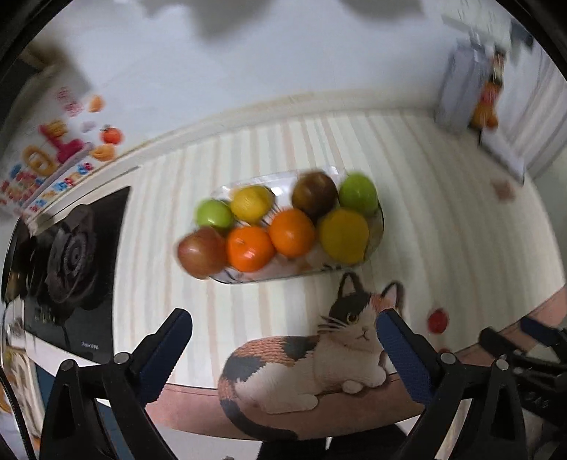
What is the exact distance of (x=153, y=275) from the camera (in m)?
0.34

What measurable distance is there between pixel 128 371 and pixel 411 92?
1.930ft

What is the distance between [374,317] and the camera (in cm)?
26.4

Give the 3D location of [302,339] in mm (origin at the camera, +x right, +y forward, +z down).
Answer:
(25, 267, 142)

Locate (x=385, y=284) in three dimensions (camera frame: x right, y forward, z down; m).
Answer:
(0.139, 0.280, 0.073)

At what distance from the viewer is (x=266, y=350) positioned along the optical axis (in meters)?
0.27

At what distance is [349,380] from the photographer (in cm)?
23.4

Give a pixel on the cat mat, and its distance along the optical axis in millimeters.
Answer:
[311, 366], 250 millimeters

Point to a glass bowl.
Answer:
(378, 229)

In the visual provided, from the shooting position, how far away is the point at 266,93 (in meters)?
0.38

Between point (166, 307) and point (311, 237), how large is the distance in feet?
0.83

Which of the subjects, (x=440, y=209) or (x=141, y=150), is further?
(x=141, y=150)

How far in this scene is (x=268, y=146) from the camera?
413mm

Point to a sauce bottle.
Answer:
(485, 101)

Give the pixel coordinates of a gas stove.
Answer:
[72,259]

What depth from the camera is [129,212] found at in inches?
16.09

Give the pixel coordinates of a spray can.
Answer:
[456,97]

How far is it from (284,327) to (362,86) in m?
0.46

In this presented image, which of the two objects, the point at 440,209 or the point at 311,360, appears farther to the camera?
the point at 440,209

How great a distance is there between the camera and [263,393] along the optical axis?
9.49 inches

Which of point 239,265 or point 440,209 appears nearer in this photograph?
point 239,265

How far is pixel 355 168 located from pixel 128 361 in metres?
0.39
